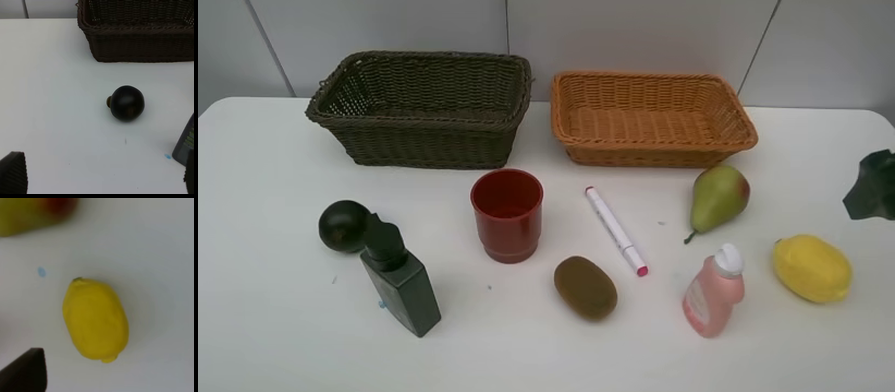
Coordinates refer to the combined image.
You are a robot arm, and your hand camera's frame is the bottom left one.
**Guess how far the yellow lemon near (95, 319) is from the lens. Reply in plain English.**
From the lens, the yellow lemon near (95, 319) is about 22.6 centimeters away.

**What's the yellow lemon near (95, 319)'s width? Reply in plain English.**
In reality, the yellow lemon near (95, 319) is 5.7 centimeters wide.

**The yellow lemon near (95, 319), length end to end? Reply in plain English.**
Judging from the image, the yellow lemon near (95, 319) is about 9.0 centimeters long.

